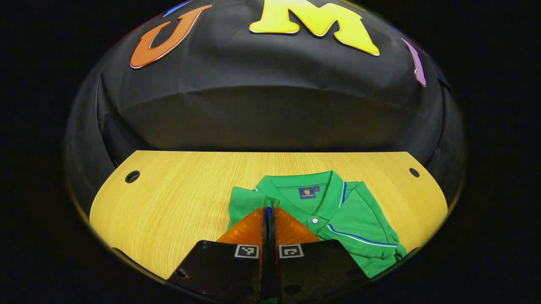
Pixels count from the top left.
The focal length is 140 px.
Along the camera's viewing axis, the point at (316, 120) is 28.1 cm out.
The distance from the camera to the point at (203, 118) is 27.3 cm.
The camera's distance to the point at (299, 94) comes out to 24.3 cm.
